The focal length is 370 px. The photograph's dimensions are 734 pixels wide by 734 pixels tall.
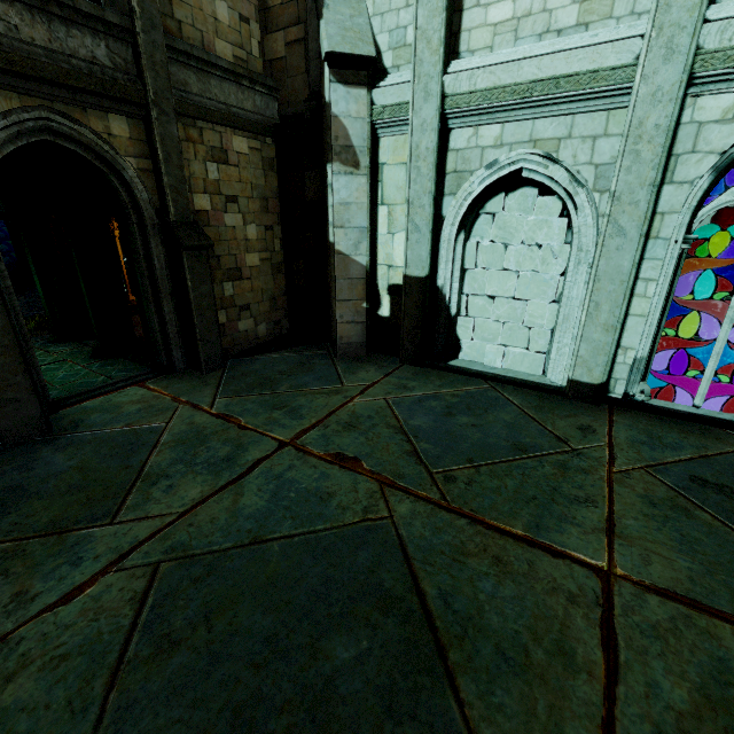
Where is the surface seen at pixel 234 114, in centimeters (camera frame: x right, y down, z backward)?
(-272, -520, -755)

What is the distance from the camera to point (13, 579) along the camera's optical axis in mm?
3338

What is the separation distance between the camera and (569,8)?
216 inches

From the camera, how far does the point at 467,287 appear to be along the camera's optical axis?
7.87 metres

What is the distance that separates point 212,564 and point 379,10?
9.35 m

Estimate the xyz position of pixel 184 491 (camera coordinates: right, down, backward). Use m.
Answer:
(-2.21, 1.50, -4.44)

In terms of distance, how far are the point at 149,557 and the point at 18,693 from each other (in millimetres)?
1140

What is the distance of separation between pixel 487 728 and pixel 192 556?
280 centimetres

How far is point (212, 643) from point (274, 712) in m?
0.72

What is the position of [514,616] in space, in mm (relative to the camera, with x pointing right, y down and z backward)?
(1224, 2072, -3049)

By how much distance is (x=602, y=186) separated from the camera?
587cm

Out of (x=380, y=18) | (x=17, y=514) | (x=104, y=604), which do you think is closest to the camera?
(x=104, y=604)

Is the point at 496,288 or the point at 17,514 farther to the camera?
the point at 496,288

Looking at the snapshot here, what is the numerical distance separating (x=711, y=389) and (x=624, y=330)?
179cm

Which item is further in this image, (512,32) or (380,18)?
(380,18)

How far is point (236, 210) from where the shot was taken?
26.6 feet

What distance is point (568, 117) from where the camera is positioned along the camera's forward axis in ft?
19.1

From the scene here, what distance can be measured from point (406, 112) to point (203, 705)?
8.45 m

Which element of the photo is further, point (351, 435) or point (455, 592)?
point (351, 435)

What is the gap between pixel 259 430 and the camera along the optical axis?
5.73 m

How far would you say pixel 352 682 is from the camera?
260 cm

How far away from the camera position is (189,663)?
8.91 feet

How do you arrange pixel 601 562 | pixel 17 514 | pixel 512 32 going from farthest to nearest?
pixel 512 32, pixel 17 514, pixel 601 562
